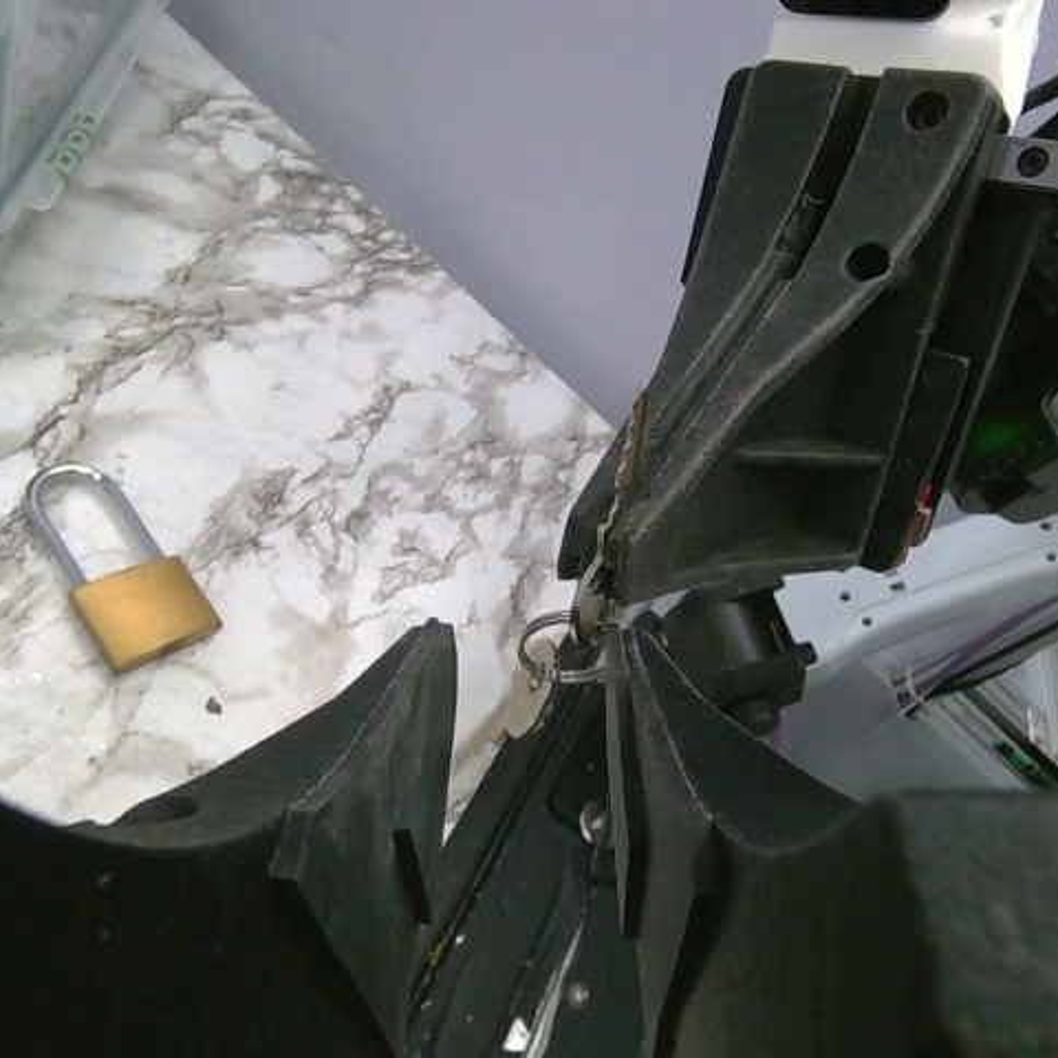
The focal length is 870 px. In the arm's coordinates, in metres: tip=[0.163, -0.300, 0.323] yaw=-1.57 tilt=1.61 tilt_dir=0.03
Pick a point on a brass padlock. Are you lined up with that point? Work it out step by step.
Brass padlock: at (144, 611)
Going straight down, the gripper lands at: (530, 649)
Offset right in the image: about -0.048 m
Offset up in the image: about 0.171 m
Image right, in the arm's axes = (cos(yaw), sin(yaw)) = (cos(-1.57), sin(-1.57)) = (0.001, -1.000)
Image up, in the arm's axes = (-sin(yaw), cos(yaw)) = (1.000, 0.001)
Move = offset right * image right + offset up * image up = -0.048 * (0.001, -1.000) + 0.171 * (1.000, 0.001) = (0.171, 0.048) m
New position = tip + move = (0.163, -0.300) + (0.171, 0.048) = (0.334, -0.252) m
Length of the move = sqrt(0.171^2 + 0.048^2) = 0.178 m
Lined up (within 0.02 m)? 0.178 >= 0.02, so no
